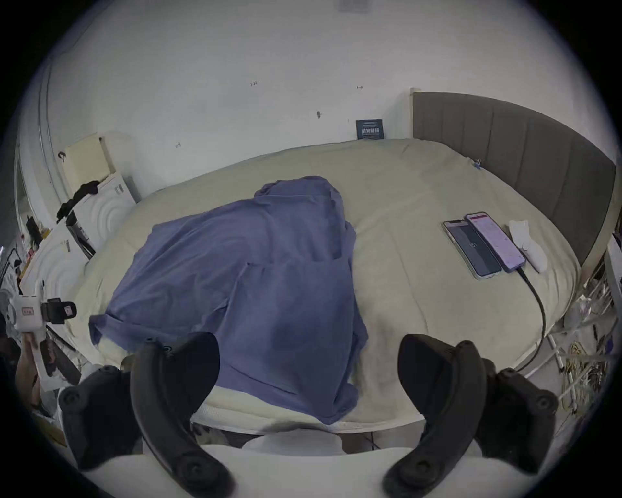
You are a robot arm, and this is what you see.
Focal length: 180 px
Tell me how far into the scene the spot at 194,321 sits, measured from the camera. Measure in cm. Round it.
24
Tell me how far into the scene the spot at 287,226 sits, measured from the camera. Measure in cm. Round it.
37
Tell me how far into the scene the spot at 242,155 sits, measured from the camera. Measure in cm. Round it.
105
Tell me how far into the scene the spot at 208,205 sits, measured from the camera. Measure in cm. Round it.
54
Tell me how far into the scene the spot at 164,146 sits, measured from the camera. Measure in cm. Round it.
92
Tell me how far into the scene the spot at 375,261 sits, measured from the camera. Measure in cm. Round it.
28
